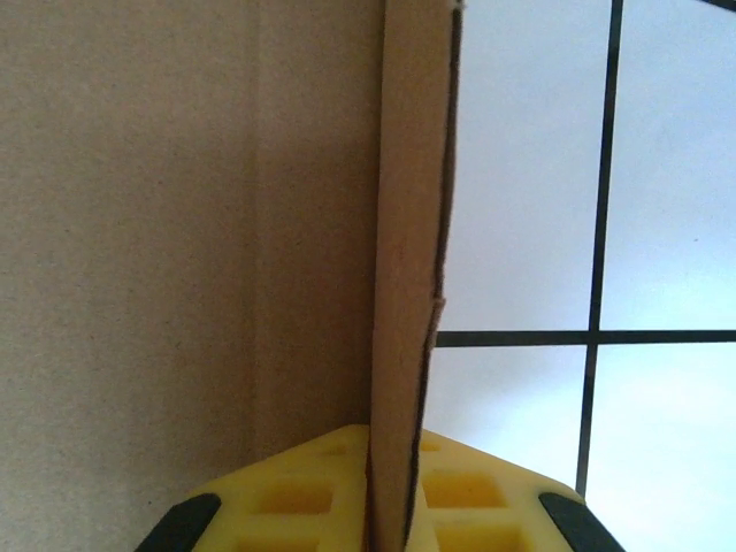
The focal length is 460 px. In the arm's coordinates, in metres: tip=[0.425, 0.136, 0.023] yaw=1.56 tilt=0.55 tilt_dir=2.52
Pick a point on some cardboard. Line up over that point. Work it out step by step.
Cardboard: pixel (192, 281)
Spot straight below the gripper: (361, 431)
Offset right in the picture ~ -0.034 m
Offset up in the picture ~ 0.036 m
Picture right, in the arm's axes = (cos(yaw), sin(yaw)) = (cos(1.56), sin(1.56)) = (0.011, 1.000)
Picture up, in the arm's axes = (-sin(yaw), cos(yaw)) = (-1.000, 0.011)
Move = offset right * picture right + offset up * picture up = -0.034 * (0.011, 1.000) + 0.036 * (-1.000, 0.011) = (-0.036, -0.034) m
New position = tip + move = (0.425, 0.136) + (-0.036, -0.034) = (0.389, 0.102) m
Distance to move = sqrt((-0.036)**2 + (-0.034)**2) = 0.050 m
Lined up before the move (within 0.02 m)? 0.050 >= 0.02, so no
